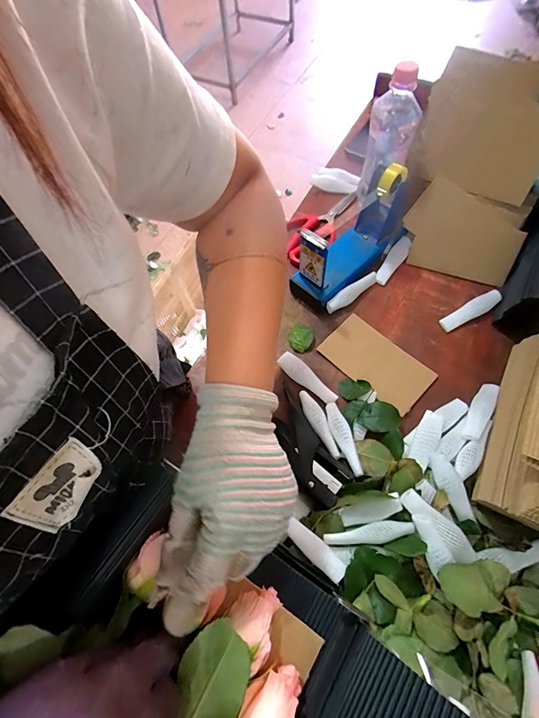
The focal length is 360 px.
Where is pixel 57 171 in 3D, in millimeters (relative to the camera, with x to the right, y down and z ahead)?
(-94, -84, 161)

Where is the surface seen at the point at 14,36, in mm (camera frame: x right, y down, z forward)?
(-94, -119, 133)

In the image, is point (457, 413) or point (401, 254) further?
point (401, 254)

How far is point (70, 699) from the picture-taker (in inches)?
6.91

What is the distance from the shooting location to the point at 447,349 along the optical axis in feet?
1.577

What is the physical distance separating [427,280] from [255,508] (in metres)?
0.452

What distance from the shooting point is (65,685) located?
18.1cm

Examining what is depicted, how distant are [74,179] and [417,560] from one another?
409mm

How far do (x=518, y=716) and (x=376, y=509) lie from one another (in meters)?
0.198

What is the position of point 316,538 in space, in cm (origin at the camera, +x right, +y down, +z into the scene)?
(4.7, 18.0, 36.2)

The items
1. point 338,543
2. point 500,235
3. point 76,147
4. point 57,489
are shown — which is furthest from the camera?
point 500,235

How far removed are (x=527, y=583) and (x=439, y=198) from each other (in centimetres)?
49.5

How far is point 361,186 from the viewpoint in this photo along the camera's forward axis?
1.867 ft

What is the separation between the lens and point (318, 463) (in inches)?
15.86

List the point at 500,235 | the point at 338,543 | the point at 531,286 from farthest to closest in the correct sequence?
the point at 500,235 > the point at 531,286 > the point at 338,543

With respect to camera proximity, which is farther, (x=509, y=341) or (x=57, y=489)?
(x=509, y=341)

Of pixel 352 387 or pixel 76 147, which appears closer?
pixel 76 147

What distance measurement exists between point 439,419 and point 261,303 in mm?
268

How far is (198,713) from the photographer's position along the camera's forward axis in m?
0.209

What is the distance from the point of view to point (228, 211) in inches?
10.90

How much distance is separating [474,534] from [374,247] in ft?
1.234

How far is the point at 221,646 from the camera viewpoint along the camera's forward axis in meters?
0.220

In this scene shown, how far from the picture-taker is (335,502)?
1.247 ft
